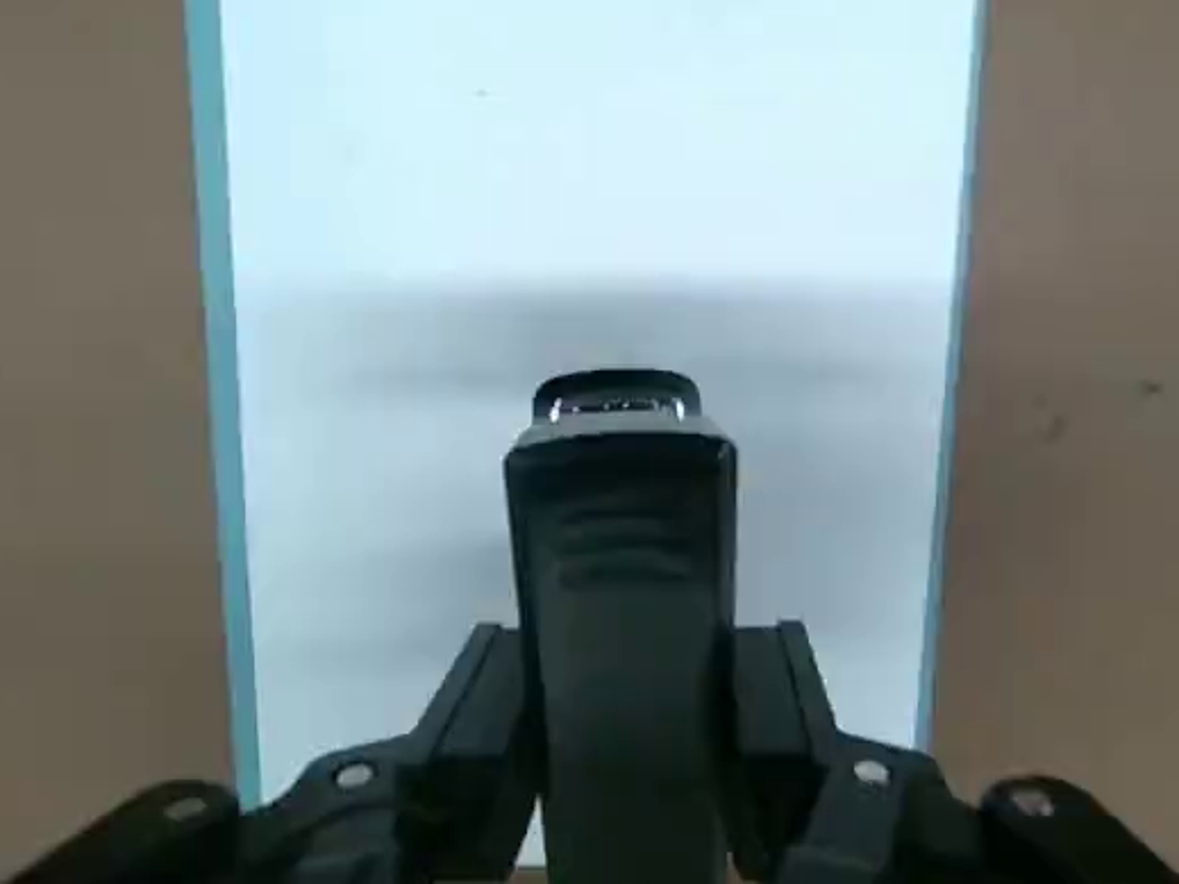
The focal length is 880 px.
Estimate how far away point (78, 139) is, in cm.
23.8
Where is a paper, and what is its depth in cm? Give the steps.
Pixel: (516, 169)
Endpoints: (238, 335), (952, 299)
Size in the image = sqrt((952 - 238)^2 + (335 - 299)^2) = 715 px
Real size ≈ 20.9 cm
Distance = focal length * real size / size in the image = 880 * 20.9 / 715 = 25.7 cm
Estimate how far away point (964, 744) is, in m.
0.295
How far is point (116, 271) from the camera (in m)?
0.244
